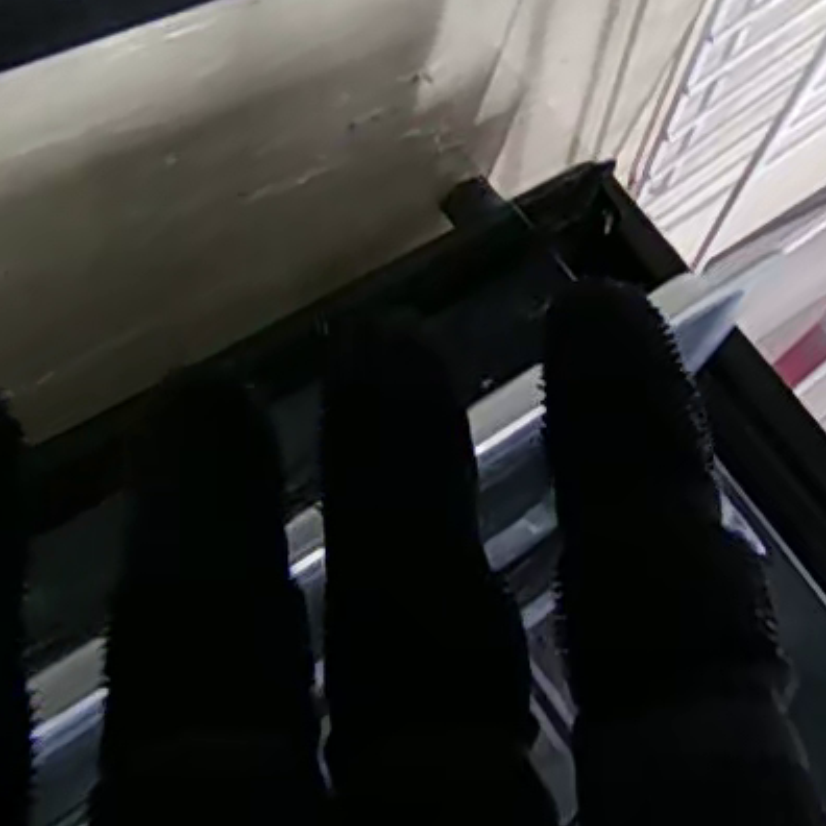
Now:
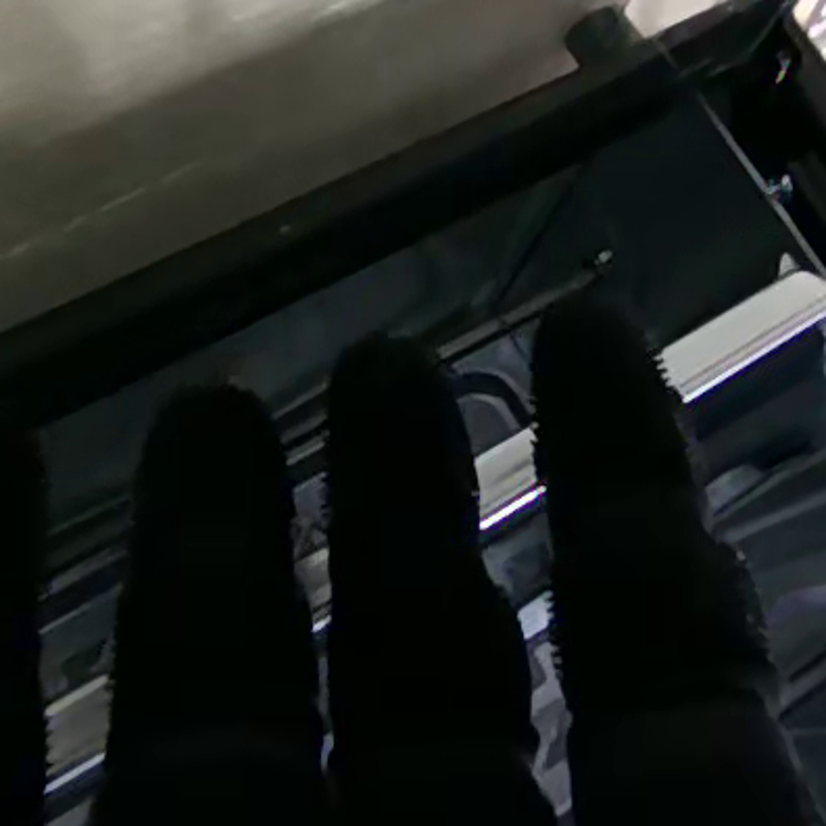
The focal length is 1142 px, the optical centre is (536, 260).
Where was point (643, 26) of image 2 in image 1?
[503, 191]
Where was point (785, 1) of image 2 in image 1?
[605, 171]
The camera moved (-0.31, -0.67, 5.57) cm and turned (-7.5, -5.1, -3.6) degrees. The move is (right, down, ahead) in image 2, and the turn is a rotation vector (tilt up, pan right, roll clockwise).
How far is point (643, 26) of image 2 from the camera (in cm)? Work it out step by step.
In image 1: (503, 191)
Lens distortion: small
Corrected for the turn = (503, 191) rotated by (7.5, 5.1, 3.6) degrees = (614, 40)
Disparity in x = 614 - 643 = -29 px
Pixels from centre = 614 - 536 = 78 px
Depth = (focal length * move right - pixels from centre * move ahead) / disparity = (1142 * (-0.31) - 78 * 5.57) / (-29) = (-354.02 - 434.46) / (-29) = -788.48 / (-29) = 27.2 cm
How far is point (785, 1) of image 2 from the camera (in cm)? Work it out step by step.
In image 1: (605, 171)
Lens distortion: small
Corrected for the turn = (605, 171) rotated by (7.5, 5.1, 3.6) degrees = (721, 24)
Disparity in x = 721 - 785 = -64 px
Pixels from centre = 721 - 536 = 185 px
Depth = (focal length * move right - pixels from centre * move ahead) / disparity = (1142 * (-0.31) - 185 * 5.57) / (-64) = (-354.02 - 1030.45) / (-64) = -1384.47 / (-64) = 21.6 cm
